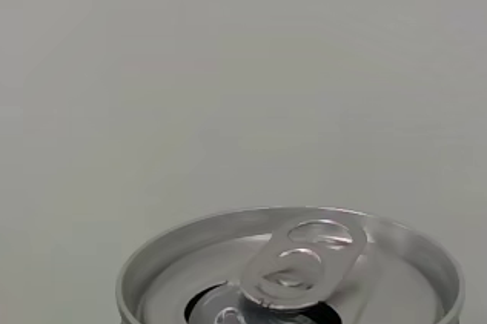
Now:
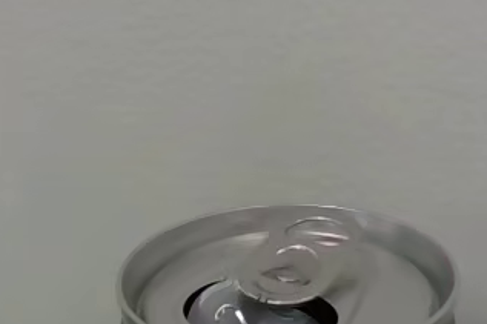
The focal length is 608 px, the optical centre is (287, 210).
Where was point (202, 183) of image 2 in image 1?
[272, 188]
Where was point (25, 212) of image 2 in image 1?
[130, 206]
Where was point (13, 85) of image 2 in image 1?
[127, 102]
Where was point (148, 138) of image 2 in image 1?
[231, 150]
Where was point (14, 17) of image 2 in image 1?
[131, 48]
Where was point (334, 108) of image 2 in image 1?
[383, 131]
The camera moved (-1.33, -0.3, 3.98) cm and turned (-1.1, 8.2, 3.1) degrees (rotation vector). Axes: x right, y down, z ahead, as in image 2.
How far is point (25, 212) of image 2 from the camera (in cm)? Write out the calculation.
Match in image 1: (130, 206)
Lens distortion: small
Without the rotation = (130, 206) rotated by (1.1, -8.2, -3.1) degrees = (33, 205)
Disparity in x = 33 - 25 = 8 px, too small to triangulate
Depth ≈ 23.9 cm
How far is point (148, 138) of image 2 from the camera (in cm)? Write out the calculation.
Match in image 1: (231, 150)
Lens distortion: small
Without the rotation = (231, 150) rotated by (1.1, -8.2, -3.1) degrees = (138, 142)
Disparity in x = 138 - 148 = -10 px
Pixels from centre = 138 - 287 = -149 px
Depth = (focal length · move right - pixels from centre · move ahead) / disparity = (608 · (-1.33) - (-149) · 3.98) / (-10) = (-808.64 - (-593.02)) / (-10) = -215.62 / (-10) = 21.6 cm
